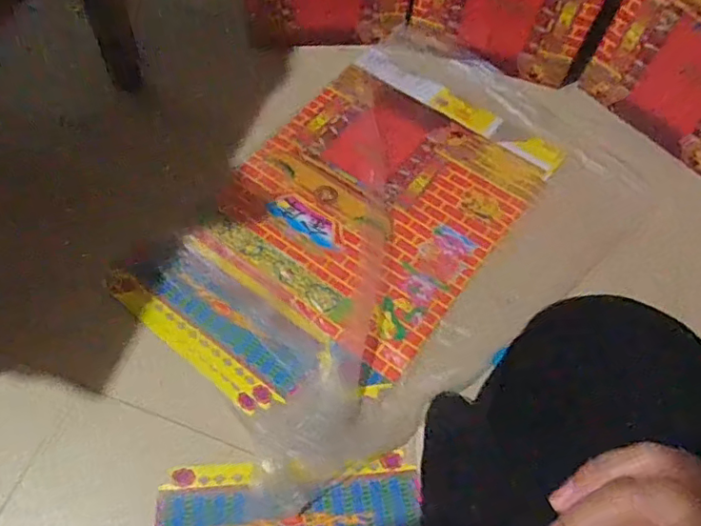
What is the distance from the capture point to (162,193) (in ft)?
3.039

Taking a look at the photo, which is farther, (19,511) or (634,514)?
(19,511)

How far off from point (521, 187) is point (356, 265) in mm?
347

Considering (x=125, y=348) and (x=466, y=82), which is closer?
(x=125, y=348)

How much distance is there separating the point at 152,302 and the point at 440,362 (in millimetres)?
446

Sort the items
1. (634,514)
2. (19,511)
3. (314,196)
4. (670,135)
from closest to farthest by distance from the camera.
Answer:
1. (634,514)
2. (19,511)
3. (314,196)
4. (670,135)

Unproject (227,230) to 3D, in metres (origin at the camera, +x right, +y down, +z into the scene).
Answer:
(-0.206, -0.055, 0.925)

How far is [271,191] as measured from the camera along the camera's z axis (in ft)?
3.183

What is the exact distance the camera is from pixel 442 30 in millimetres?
1125

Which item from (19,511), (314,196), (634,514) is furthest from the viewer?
(314,196)

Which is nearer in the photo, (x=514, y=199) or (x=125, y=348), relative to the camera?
(x=125, y=348)

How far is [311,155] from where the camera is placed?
1021 millimetres

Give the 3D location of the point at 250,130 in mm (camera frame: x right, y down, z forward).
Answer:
(-201, -267, 1120)

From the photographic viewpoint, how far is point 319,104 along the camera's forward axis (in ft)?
3.556

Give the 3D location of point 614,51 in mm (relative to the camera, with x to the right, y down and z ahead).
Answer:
(480, -385, 1051)

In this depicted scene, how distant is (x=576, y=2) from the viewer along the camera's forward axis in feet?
3.271

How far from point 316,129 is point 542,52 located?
17.73 inches

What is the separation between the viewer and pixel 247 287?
87.5 cm

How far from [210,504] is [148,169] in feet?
1.780

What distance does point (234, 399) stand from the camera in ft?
2.583

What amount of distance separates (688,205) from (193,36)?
0.980 metres

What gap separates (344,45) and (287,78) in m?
0.142

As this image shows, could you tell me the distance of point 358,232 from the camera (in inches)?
37.17
